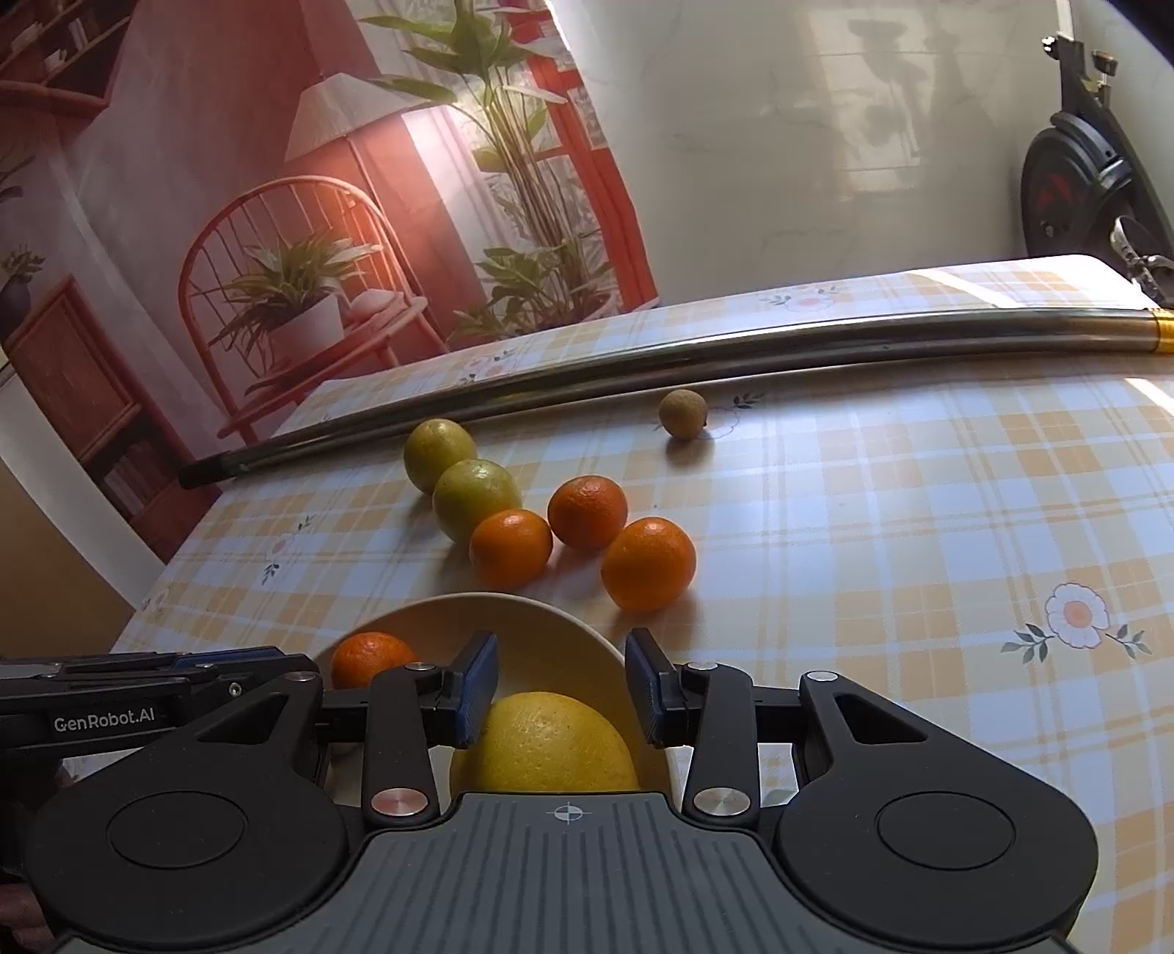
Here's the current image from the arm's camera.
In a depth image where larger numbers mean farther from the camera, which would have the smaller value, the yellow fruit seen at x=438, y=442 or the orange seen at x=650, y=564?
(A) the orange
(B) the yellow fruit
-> A
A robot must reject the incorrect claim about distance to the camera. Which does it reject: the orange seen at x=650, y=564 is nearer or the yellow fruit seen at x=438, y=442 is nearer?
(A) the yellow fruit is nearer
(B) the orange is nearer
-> A
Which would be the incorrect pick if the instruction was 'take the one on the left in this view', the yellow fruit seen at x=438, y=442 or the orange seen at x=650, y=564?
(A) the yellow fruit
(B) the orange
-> B
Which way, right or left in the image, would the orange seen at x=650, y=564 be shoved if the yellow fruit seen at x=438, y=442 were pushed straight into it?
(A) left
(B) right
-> B
